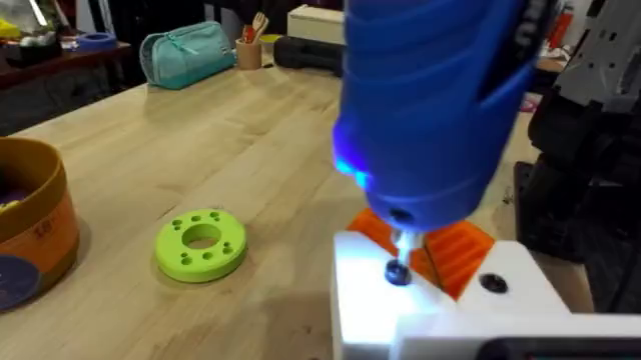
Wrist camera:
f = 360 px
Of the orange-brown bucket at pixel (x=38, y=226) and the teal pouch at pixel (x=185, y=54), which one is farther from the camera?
the teal pouch

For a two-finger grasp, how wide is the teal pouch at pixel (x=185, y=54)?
10.8 centimeters

